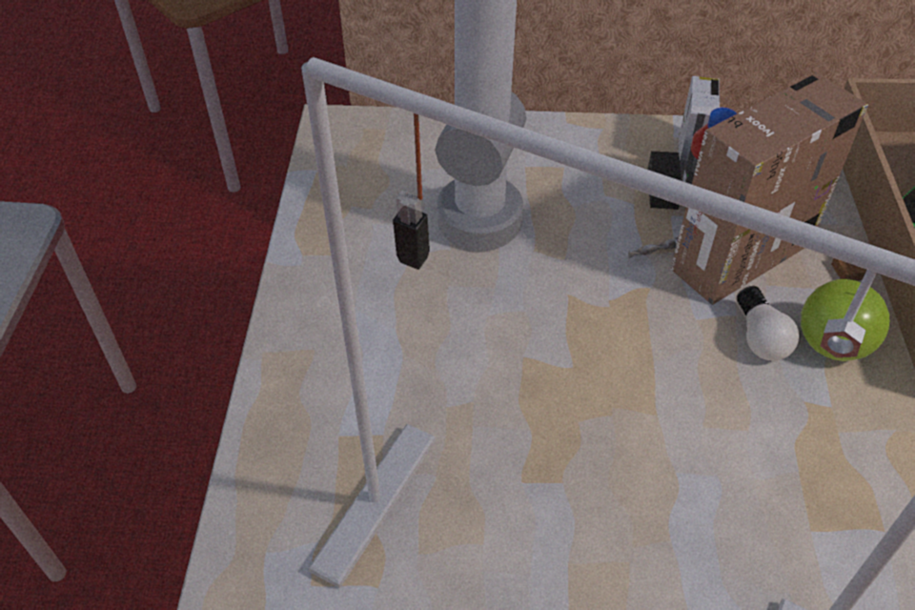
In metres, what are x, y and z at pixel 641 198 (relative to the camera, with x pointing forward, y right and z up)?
(1.072, 0.210, 0.121)

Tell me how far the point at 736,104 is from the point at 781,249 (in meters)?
0.666

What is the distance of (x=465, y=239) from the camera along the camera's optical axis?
100.5 centimetres

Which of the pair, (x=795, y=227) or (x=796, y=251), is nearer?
(x=795, y=227)

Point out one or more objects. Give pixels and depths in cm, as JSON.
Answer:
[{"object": "bulb", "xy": [766, 326], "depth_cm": 89.4}, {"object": "plug", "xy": [411, 231], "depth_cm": 51.3}]

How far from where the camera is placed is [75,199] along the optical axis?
2149 mm

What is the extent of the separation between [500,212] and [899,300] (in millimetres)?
415

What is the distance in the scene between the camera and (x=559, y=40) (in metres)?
1.496

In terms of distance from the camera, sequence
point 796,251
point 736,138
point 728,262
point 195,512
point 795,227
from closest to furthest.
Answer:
1. point 795,227
2. point 736,138
3. point 728,262
4. point 796,251
5. point 195,512

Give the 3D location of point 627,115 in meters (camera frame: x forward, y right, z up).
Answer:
(1.168, 0.211, 0.235)

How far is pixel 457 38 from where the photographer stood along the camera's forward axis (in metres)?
0.851

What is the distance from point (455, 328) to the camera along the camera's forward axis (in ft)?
3.120

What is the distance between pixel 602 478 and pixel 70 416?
126.6 cm

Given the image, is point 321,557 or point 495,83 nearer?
point 321,557

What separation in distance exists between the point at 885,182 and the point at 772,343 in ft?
0.796

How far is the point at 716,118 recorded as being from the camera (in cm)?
98.5

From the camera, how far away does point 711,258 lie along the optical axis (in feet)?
3.064

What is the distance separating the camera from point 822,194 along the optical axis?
3.125 ft
